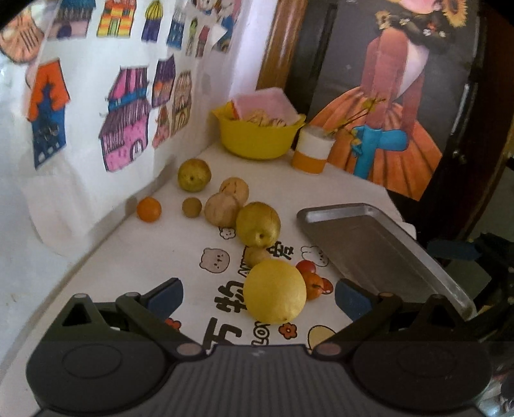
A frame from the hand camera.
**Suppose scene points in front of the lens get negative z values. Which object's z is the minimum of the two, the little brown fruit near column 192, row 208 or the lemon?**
the little brown fruit

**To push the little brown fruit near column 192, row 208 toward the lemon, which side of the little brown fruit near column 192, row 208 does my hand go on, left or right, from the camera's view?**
left

